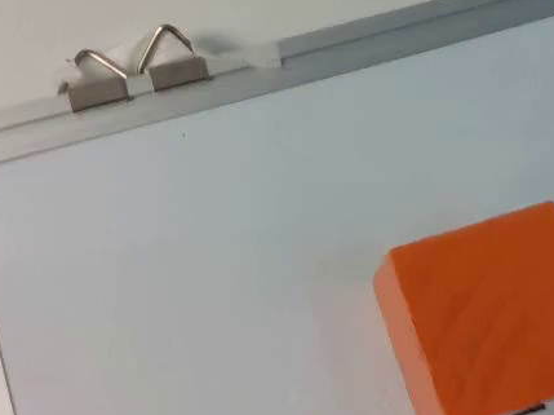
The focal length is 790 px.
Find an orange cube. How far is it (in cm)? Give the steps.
Position in the image: (491, 312)
Endpoints: (464, 227), (524, 409)
Size in pixels = sqrt((524 - 464)**2 + (409 - 227)**2) = 192 px
Actual size ~ 5.0 cm
Distance from the camera = focal length * actual size / size in pixels = 790 * 5.0 / 192 = 20.6 cm
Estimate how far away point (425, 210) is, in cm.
26.7
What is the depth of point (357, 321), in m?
0.257
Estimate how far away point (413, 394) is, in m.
0.244
